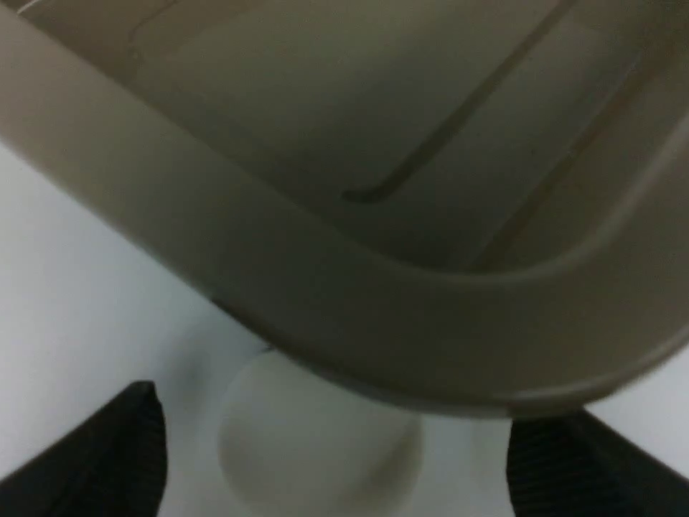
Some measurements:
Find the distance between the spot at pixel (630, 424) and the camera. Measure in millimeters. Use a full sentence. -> The spot at pixel (630, 424) sits 154 mm from the camera.
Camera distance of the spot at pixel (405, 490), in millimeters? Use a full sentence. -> The image puts the spot at pixel (405, 490) at a depth of 142 mm.
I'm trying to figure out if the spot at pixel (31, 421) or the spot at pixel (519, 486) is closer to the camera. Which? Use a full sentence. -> Of the spot at pixel (31, 421) and the spot at pixel (519, 486), the one in front from the camera's view is the spot at pixel (519, 486).
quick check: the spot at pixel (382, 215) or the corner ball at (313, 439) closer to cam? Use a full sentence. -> Depth-wise, of the spot at pixel (382, 215) and the corner ball at (313, 439), the nearer is the corner ball at (313, 439).
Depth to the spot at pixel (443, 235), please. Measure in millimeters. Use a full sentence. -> Seen from the camera, the spot at pixel (443, 235) lies at a depth of 172 mm.
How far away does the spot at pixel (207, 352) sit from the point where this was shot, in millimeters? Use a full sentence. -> The estimated depth of the spot at pixel (207, 352) from the camera is 158 mm.
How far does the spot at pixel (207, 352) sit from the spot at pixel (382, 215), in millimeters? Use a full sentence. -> Measured in 3D, the distance from the spot at pixel (382, 215) to the spot at pixel (207, 352) is 59 mm.
